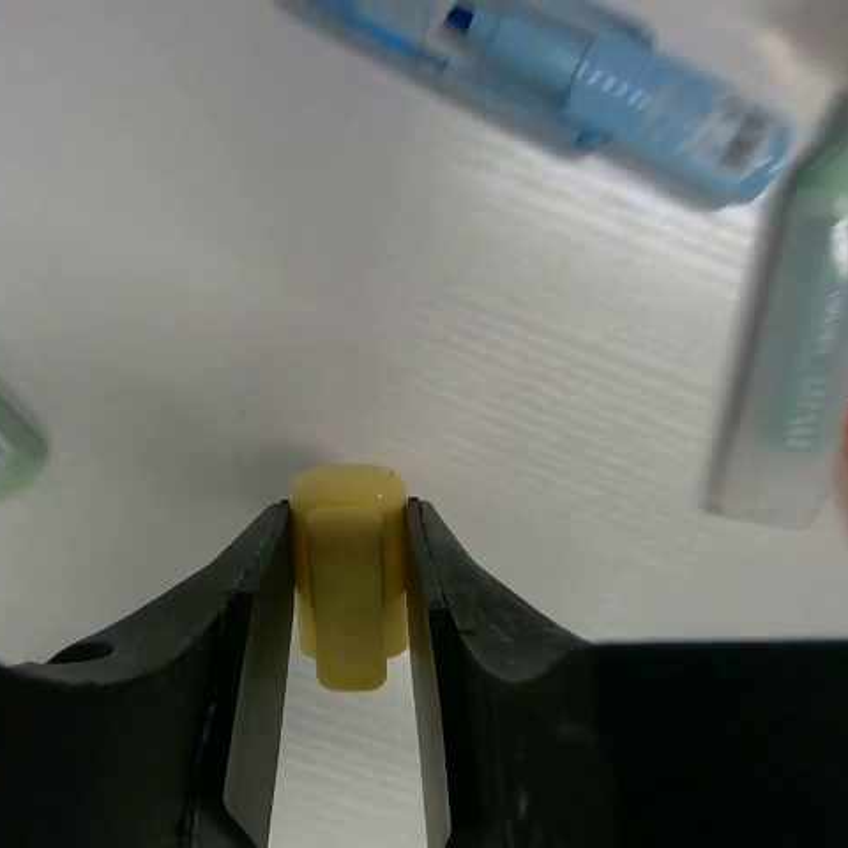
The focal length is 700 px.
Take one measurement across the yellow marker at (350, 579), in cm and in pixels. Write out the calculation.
True span ≈ 4.7 cm
Opposite edges: (347, 466), (353, 689)
Apparent span = √((353 - 347)² + (689 - 466)²) = 223 px
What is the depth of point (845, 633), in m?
0.189
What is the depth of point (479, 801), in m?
0.061
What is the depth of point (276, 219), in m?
0.173
